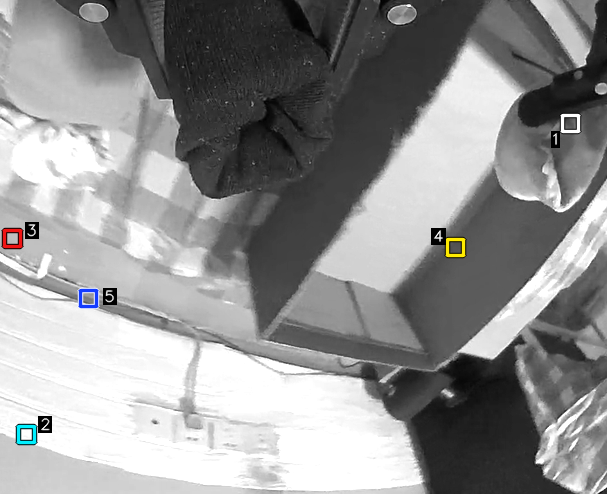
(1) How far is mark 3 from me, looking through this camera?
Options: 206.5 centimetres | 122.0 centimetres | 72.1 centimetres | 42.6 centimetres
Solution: 72.1 centimetres
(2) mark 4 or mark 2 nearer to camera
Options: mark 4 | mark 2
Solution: mark 4
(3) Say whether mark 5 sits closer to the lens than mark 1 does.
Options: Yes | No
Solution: No
